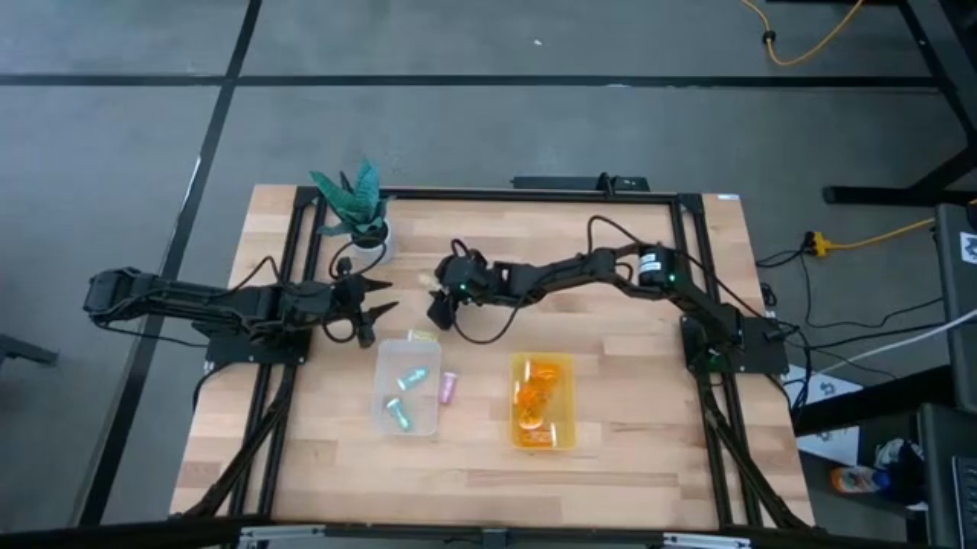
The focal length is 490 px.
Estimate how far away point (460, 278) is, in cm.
89.1
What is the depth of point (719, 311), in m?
0.892
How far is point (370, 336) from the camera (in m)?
0.910
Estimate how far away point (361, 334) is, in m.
0.917
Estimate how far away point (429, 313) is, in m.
0.987
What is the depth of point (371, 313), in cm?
94.1
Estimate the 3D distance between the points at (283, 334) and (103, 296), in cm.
28.9
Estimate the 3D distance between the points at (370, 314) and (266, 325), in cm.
18.3
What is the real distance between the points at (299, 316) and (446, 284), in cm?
27.4
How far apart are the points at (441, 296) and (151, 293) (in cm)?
51.0
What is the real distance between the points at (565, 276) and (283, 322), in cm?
49.4
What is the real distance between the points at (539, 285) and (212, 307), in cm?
56.4
